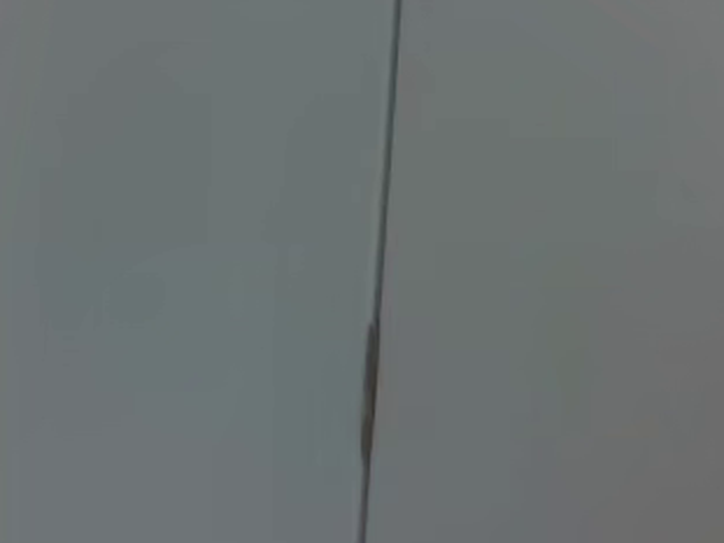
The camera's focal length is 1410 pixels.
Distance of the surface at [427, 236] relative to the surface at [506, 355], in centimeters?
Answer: 5.2 cm
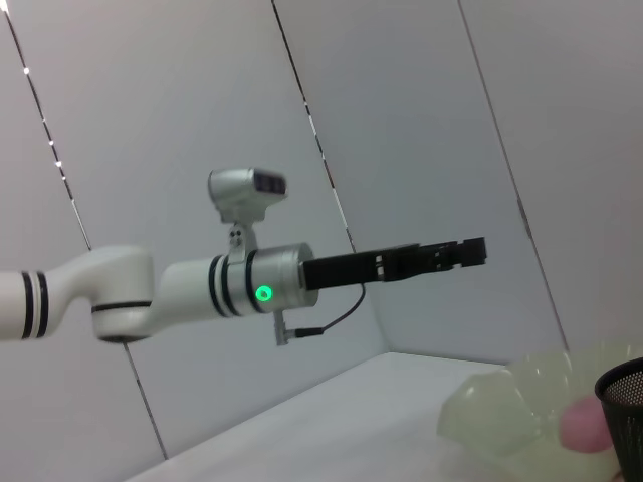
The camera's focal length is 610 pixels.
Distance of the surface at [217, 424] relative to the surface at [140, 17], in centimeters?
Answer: 64.4 cm
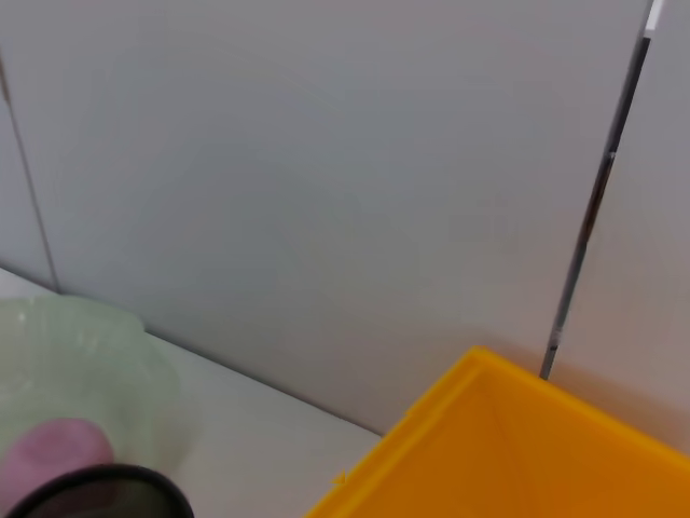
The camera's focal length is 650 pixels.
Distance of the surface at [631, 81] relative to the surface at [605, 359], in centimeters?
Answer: 14.1 cm
